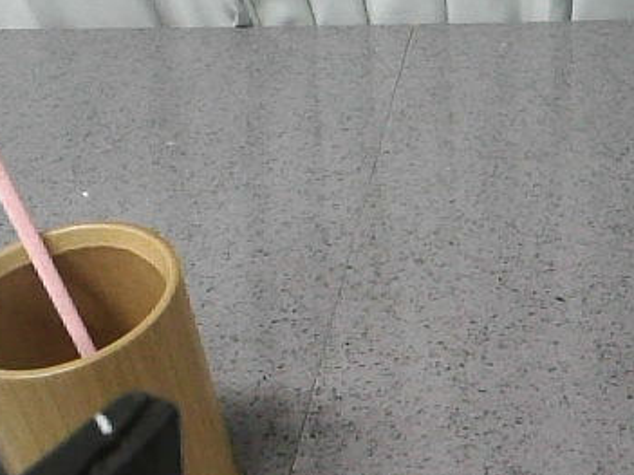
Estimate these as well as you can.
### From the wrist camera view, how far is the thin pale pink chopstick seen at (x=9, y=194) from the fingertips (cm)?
26.1 cm

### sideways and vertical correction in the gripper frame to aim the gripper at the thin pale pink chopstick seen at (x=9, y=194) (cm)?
left: 15.3 cm / down: 3.9 cm

